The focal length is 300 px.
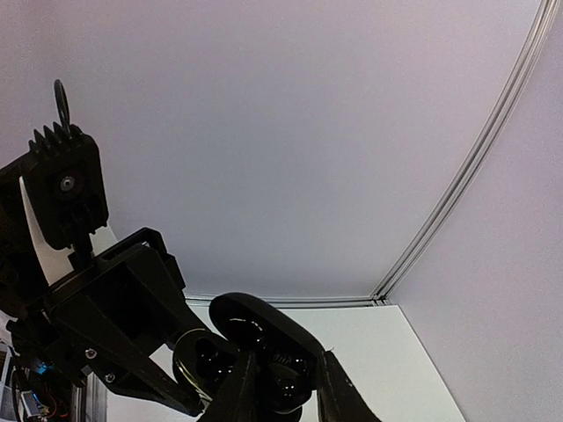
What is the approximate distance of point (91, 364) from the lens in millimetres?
117

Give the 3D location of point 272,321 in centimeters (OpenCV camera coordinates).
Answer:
(-0.4, 3.8, 9.9)

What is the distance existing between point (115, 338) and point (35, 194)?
6.8 centimetres

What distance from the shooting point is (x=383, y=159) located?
1.793 feet

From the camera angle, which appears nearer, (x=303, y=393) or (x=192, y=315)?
(x=303, y=393)

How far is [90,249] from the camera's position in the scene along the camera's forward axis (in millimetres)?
141

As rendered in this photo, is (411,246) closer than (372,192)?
No

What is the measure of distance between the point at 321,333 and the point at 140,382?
52.5 cm

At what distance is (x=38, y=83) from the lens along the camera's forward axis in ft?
0.992

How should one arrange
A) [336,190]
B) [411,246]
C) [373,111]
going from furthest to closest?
1. [411,246]
2. [336,190]
3. [373,111]

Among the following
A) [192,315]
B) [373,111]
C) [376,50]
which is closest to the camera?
[192,315]

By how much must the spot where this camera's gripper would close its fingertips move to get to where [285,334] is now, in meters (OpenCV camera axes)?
(0.000, -0.010, 0.003)

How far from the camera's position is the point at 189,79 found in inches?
14.83

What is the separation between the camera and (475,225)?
585 mm

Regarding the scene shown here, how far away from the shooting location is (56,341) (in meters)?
0.120

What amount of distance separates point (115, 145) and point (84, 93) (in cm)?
9.5

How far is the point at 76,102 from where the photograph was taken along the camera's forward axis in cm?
34.2

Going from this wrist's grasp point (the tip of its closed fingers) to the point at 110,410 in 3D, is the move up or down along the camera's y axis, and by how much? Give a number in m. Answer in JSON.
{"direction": "down", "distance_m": 0.229}

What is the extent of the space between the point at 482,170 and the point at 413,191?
182mm

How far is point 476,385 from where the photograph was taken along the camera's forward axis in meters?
0.491

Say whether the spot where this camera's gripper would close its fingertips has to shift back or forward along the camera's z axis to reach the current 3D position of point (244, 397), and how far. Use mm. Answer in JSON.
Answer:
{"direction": "back", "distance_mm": 24}

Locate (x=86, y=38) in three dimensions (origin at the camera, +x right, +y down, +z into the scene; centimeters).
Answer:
(-26.2, -23.0, 29.5)

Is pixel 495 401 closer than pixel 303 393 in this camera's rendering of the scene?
No

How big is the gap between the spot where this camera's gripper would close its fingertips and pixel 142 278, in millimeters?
83

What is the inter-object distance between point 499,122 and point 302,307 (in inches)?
24.35

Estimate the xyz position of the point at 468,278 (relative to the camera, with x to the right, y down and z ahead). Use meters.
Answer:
(0.421, 0.154, 0.580)

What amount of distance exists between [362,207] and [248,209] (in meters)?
0.237
